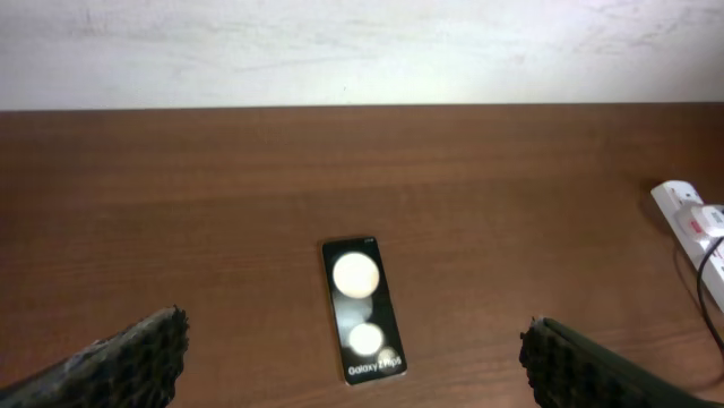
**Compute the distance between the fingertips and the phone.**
Close to 13.3 inches.

